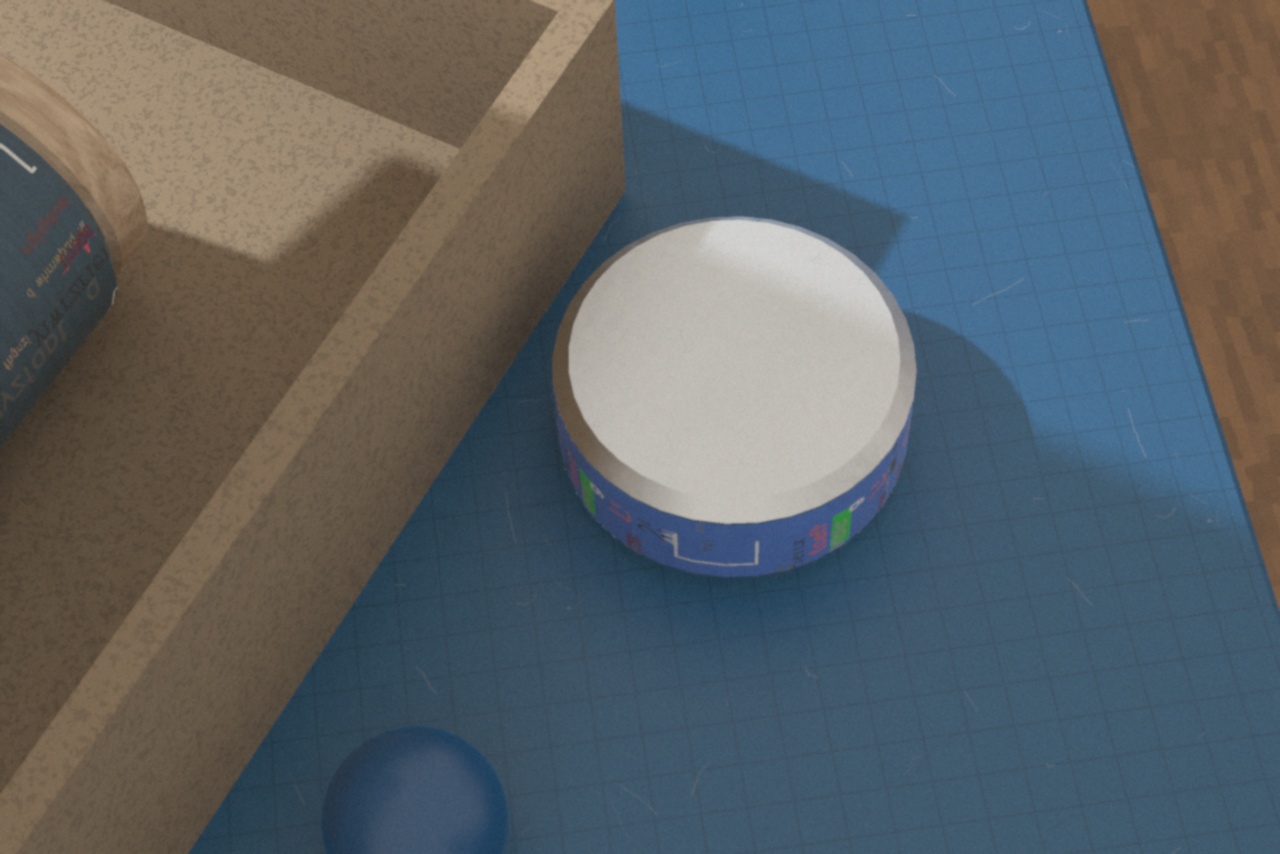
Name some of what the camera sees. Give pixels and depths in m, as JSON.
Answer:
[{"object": "ball", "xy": [415, 797], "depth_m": 0.468}]

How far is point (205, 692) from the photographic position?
477 millimetres

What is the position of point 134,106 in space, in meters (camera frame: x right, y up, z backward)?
(-0.136, 0.086, -0.611)

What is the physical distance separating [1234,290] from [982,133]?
3.588 ft

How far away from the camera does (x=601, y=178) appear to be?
0.574 m

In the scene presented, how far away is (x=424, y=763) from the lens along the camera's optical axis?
472 mm

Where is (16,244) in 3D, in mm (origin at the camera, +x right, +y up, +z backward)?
(-139, 41, -507)

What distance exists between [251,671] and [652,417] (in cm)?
10.6

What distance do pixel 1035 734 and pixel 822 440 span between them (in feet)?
0.269

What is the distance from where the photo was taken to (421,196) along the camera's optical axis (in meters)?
0.593

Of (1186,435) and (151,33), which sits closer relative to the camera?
(1186,435)

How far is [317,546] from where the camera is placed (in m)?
0.501

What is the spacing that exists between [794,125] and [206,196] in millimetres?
156

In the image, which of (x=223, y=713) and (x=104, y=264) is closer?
(x=223, y=713)

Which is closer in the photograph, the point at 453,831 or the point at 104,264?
the point at 453,831

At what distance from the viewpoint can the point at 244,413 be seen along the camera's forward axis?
22.04 inches

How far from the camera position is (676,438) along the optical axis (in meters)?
0.515

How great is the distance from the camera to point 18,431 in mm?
559
